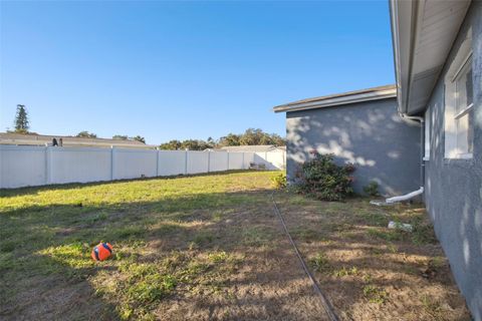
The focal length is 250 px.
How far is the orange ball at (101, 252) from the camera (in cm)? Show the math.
Endpoints: (91, 251), (112, 251)
True size ≈ 26.1 cm
Size in pixels = 112 − 91 = 21 px
Depth = focal length × true size ÷ size in pixels = 250 × 26.1 ÷ 21 = 310.7 cm
